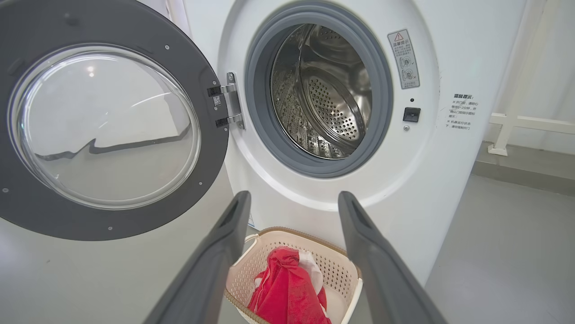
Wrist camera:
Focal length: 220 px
What depth would a depth sensor at the camera report for the point at 47,64? Use a full sentence. -> The point at 47,64 sits 0.315 m from the camera.
I need the depth offset of the point at 71,267 relative to the point at 103,163, please. Use a full sentence. -> The front-to-back separation from the point at 103,163 back to the point at 71,267 is 0.318 m.
Distance of the point at 423,149 from camera < 0.2 m? (Y/N) -> N
Work out how far the point at 483,308 is from the camera's viewpoint. Use a full sentence. -> From the viewpoint of this photo, the point at 483,308 is 0.481 m away.
